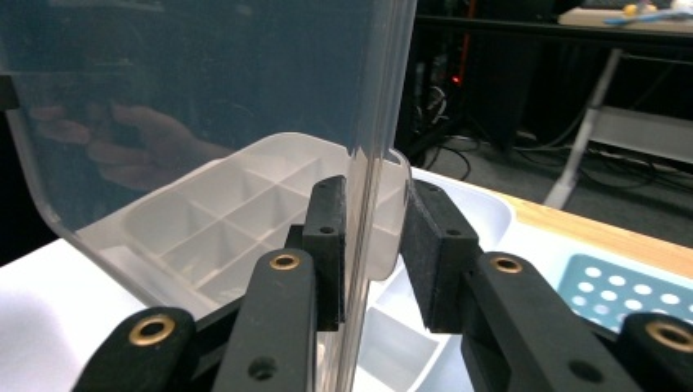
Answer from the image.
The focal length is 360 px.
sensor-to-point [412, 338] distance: 252 millimetres.
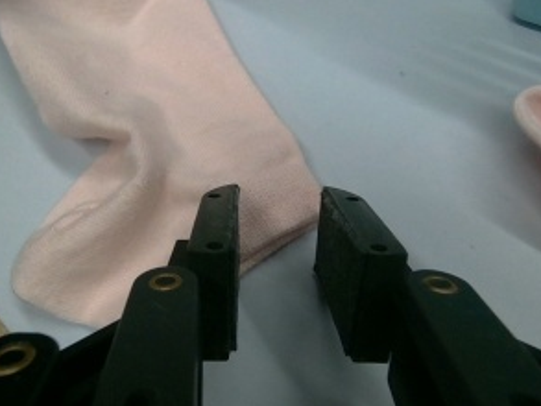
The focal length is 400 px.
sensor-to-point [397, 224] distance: 116 millimetres.
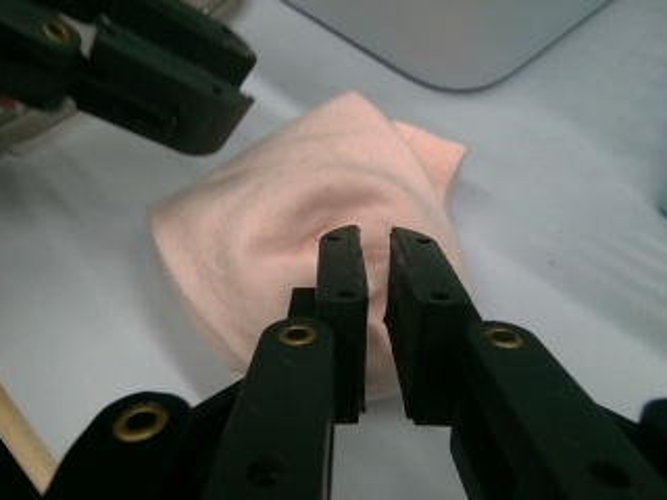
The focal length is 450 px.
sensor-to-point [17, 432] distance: 133 millimetres.
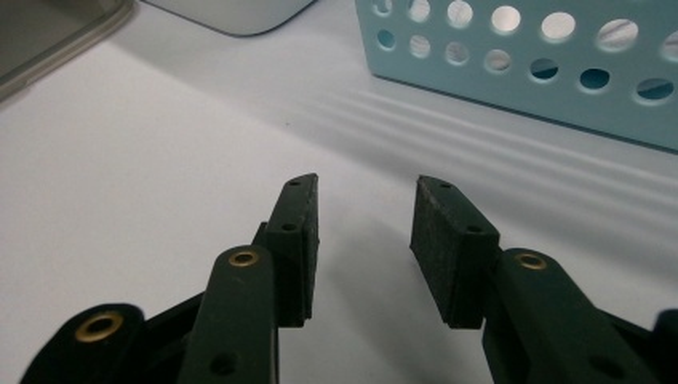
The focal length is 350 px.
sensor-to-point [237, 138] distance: 160 millimetres.
